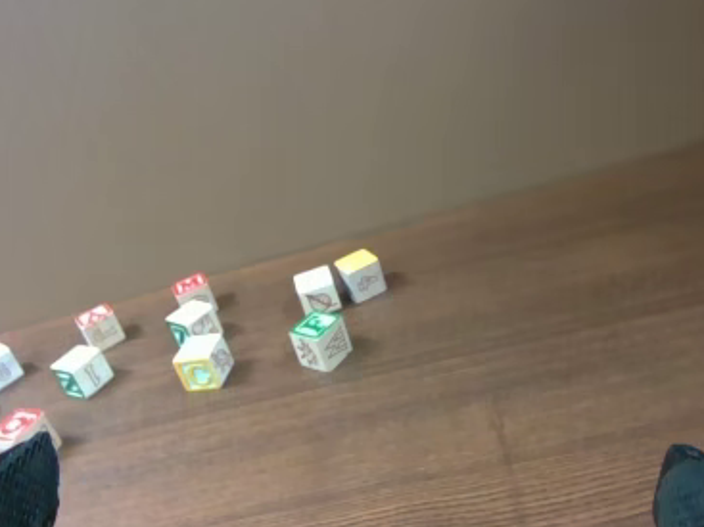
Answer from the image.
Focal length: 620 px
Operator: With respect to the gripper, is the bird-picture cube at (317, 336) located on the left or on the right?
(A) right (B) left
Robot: B
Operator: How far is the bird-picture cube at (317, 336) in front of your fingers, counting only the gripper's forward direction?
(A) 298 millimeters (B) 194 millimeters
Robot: A
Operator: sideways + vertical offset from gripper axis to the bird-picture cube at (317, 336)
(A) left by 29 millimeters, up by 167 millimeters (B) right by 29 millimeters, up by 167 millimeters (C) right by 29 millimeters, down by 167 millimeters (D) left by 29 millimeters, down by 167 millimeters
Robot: D
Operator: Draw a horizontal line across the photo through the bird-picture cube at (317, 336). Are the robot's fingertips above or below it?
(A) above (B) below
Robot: B
